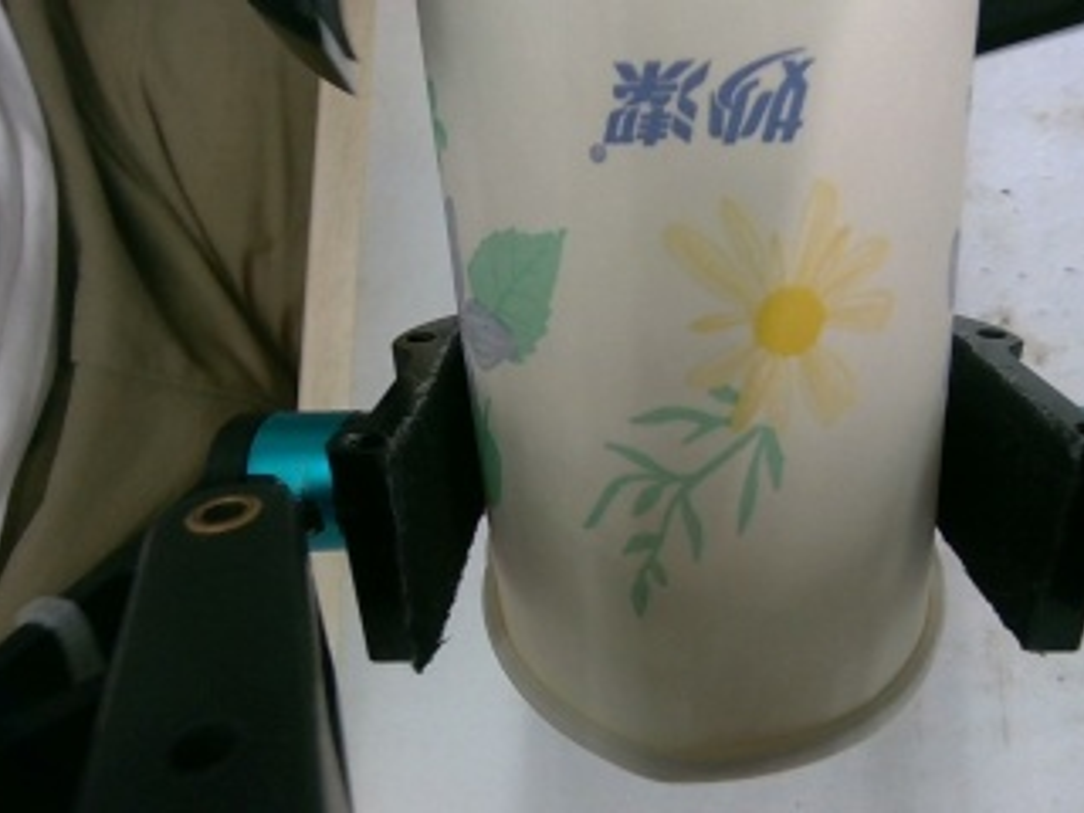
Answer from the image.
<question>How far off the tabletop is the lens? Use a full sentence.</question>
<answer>The lens's height over the tabletop is 7.3 inches.</answer>
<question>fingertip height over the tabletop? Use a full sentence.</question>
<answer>The fingertips are 3.0 inches off the tabletop.</answer>
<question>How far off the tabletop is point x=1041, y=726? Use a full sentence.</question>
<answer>Relative to the tabletop, the height of point x=1041, y=726 is 0.0 inches.</answer>
